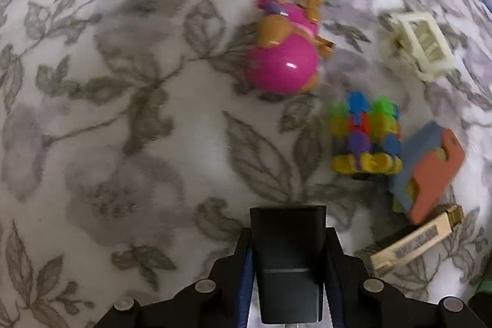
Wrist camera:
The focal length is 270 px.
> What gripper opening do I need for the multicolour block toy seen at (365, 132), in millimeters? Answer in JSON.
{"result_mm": 37}
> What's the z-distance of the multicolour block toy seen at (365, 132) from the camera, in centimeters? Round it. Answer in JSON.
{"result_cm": 13}
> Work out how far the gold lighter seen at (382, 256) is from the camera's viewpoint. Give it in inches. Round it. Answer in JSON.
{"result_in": 5}
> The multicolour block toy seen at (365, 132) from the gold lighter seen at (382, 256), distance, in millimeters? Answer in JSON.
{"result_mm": 67}
